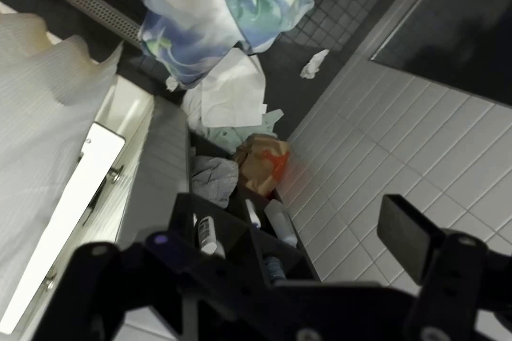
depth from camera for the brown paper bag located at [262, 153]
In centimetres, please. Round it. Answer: Around 133 cm
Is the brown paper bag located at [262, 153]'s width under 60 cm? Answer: Yes
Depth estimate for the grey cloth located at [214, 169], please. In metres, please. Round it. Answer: Around 1.16 m
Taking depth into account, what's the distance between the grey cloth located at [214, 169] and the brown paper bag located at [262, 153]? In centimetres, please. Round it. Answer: Around 26 cm
